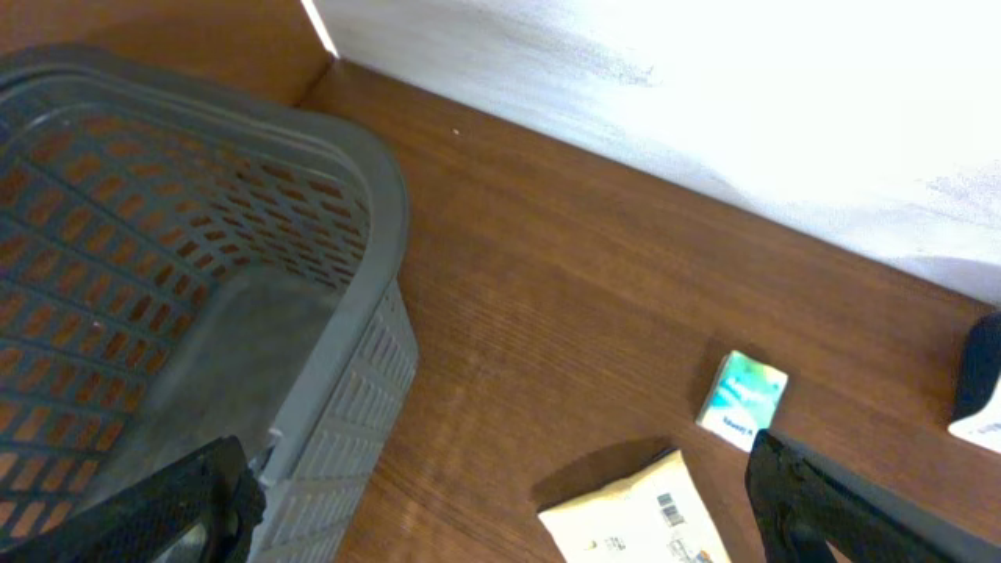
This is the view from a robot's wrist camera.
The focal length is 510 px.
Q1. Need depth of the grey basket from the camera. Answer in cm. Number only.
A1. 43.1

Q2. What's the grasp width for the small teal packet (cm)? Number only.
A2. 5.6

